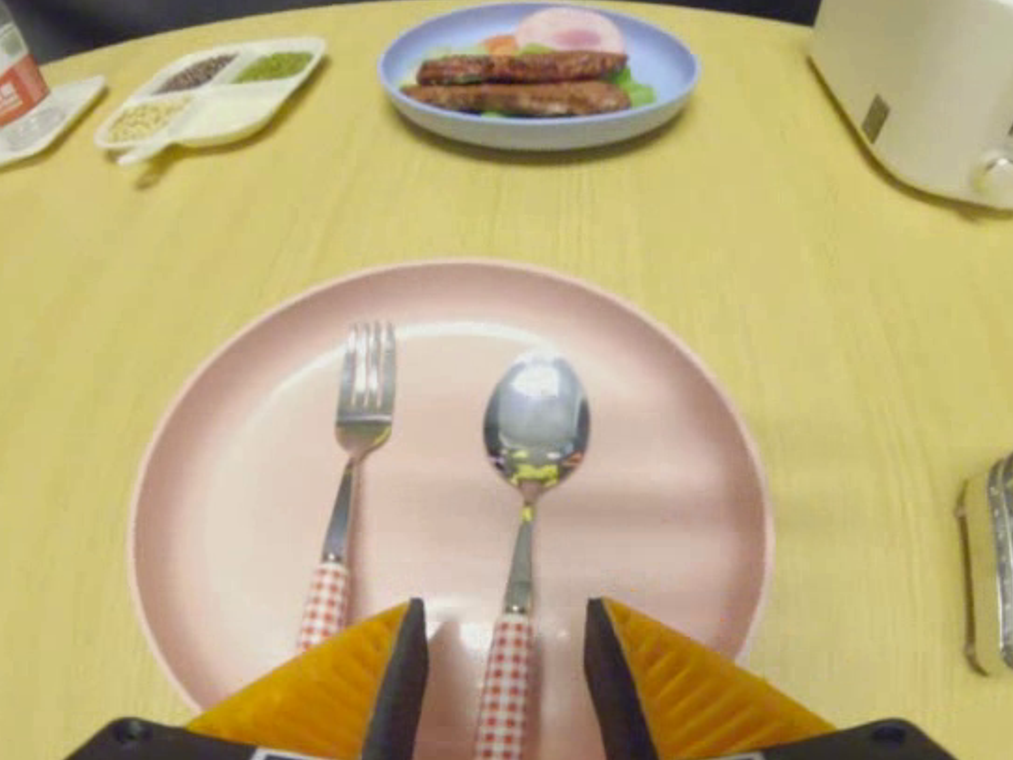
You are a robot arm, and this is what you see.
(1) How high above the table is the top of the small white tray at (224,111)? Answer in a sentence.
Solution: Its top is 0.6 inches up.
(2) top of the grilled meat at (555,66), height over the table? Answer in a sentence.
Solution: Its top is 1.6 inches up.
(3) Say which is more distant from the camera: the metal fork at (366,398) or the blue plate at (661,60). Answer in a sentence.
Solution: My answer is the blue plate.
